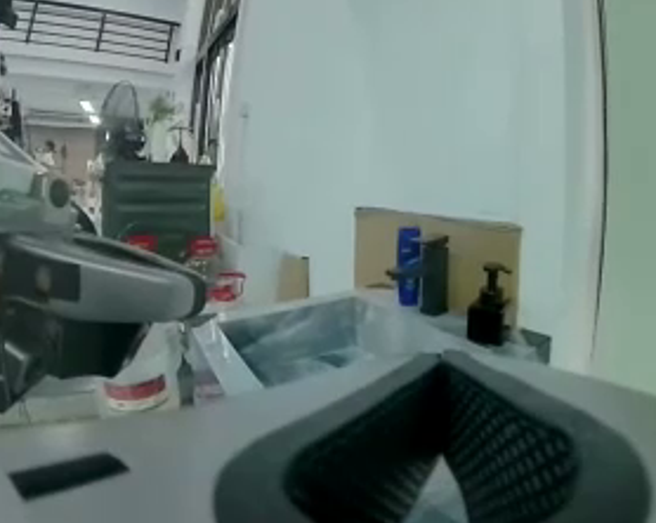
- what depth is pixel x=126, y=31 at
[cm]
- 514.7 cm.
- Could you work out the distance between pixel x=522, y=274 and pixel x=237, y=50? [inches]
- 96.9 in.
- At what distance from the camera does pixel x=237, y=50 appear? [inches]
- 89.7 in.
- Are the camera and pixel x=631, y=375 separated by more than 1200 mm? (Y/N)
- N.
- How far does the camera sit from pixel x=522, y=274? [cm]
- 63.9 cm.
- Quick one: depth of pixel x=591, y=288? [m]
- 0.621 m.
